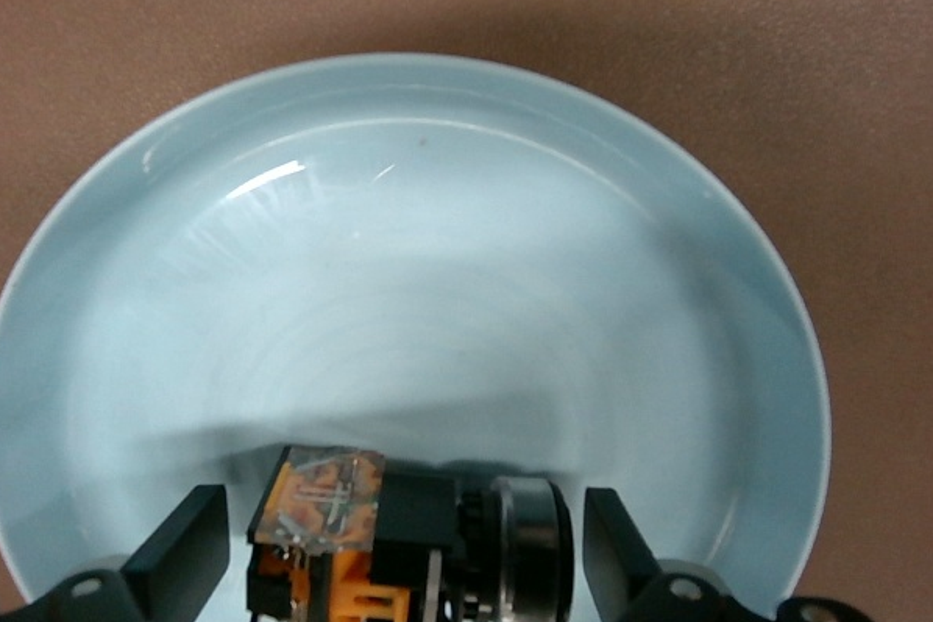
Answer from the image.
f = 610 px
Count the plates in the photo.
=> One plate
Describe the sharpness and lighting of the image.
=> The image is slightly soft and grainy, with bright reflections on the glossy plate.
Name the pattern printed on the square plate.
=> The plate is round and plain.
